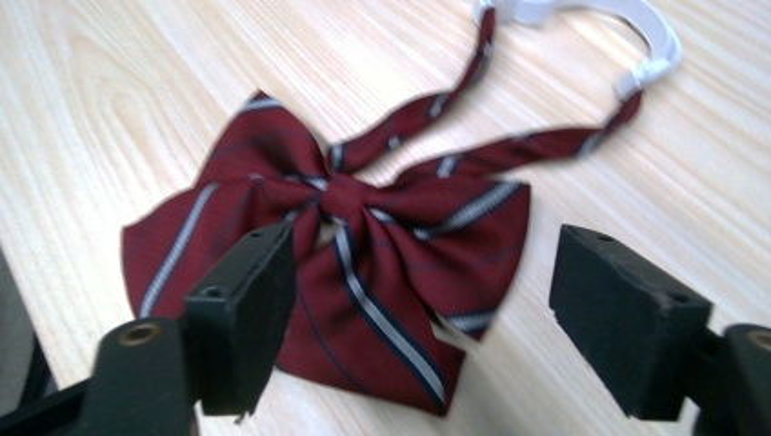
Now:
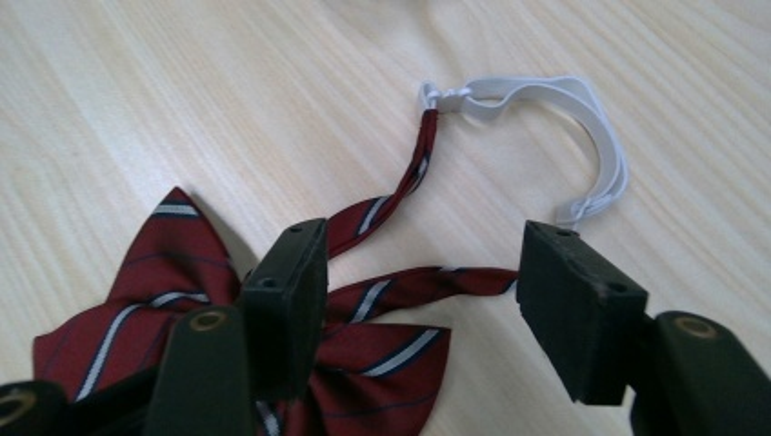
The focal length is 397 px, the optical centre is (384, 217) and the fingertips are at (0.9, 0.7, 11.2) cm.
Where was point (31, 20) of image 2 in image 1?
out of view
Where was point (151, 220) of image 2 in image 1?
[233, 122]
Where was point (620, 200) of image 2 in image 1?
[675, 76]
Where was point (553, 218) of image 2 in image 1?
[614, 91]
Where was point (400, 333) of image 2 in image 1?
[482, 184]
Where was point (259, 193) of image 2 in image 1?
[333, 97]
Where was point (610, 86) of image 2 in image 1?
out of view
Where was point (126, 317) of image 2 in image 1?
[209, 197]
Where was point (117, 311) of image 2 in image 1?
[199, 195]
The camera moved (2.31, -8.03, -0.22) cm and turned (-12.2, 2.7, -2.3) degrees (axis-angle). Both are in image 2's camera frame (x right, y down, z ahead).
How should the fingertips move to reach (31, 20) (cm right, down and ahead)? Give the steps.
In image 1: out of view, so can't triangulate
Depth by eye ~ 17.6 cm
Right of the camera ~ -15.8 cm
Down from the camera ~ -8.8 cm
Offset = (right, down, depth) - fingertips = (-15.8, -8.8, 17.6) - (0.9, 0.7, 11.2) = (-16.7, -9.5, 6.4) cm
Between the fingers? no
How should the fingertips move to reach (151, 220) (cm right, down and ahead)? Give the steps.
In image 1: (233, 122)
Lens distortion: small
Corrected for the turn = (233, 122) rotated by (12.2, -2.7, 2.3) degrees = (204, 16)
Parallax in y = 16 - 220 = -204 px
Pixels from centre = 16 - 217 = -201 px
Depth = (focal length * move down - pixels from centre * move ahead) / parallax = (397 * (-8.03) - (-201) * (-0.22)) / (-204) = (-3187.91 - 44.22) / (-204) = -3232.13 / (-204) = 15.8 cm
Right of the camera = (x - centre x) * depth / focal length = (151 - 384) * 15.8 / 397 = -9.3 cm
Down from the camera = (y - centre y) * depth / focal length = (220 - 217) * 15.8 / 397 = 0.1 cm
Offset = (right, down, depth) - fingertips = (-9.3, 0.1, 15.8) - (0.9, 0.7, 11.2) = (-10.2, -0.6, 4.6) cm
Between the fingers? no
